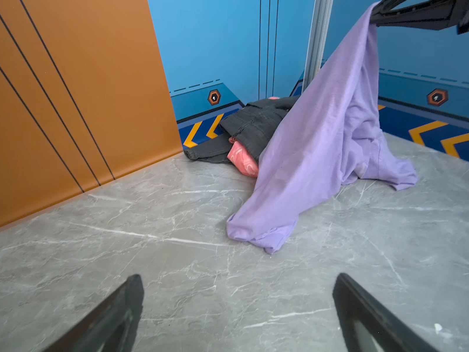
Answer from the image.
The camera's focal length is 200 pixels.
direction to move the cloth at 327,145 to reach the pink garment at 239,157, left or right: left
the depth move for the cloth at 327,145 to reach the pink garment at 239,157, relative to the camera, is farther
